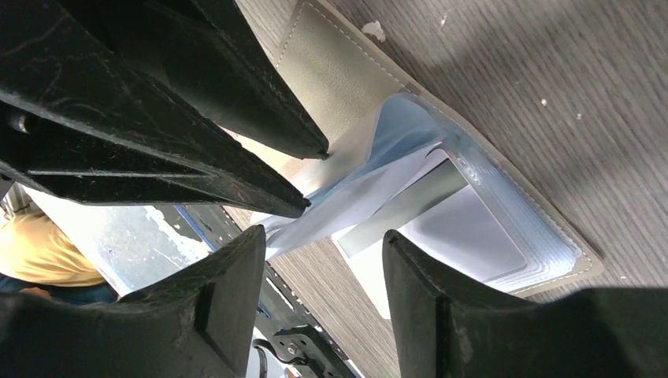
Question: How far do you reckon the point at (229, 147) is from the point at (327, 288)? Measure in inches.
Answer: 7.3 inches.

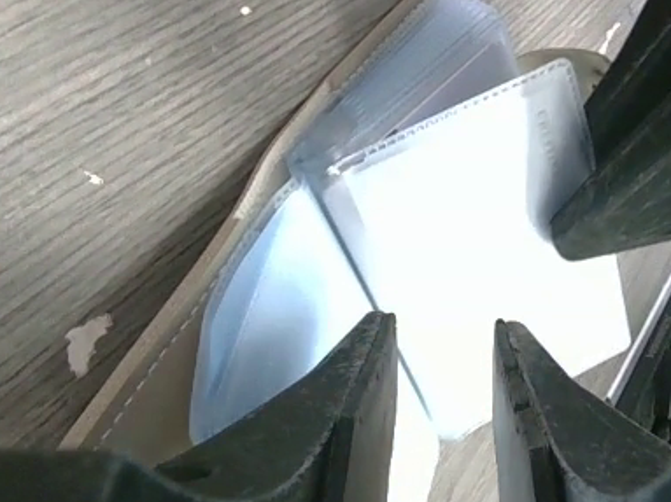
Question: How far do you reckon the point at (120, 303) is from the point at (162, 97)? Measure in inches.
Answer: 1.4 inches.

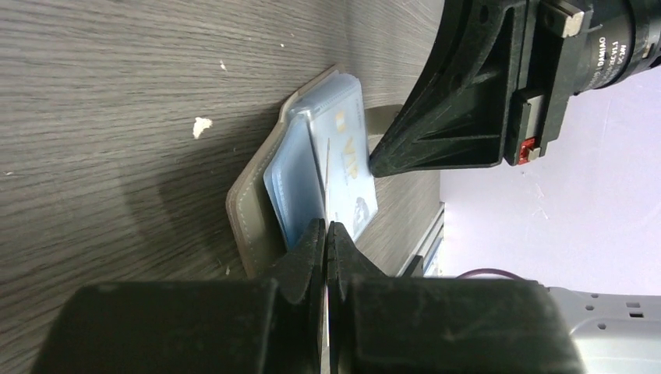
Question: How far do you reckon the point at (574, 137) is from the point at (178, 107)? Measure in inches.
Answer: 23.3 inches.

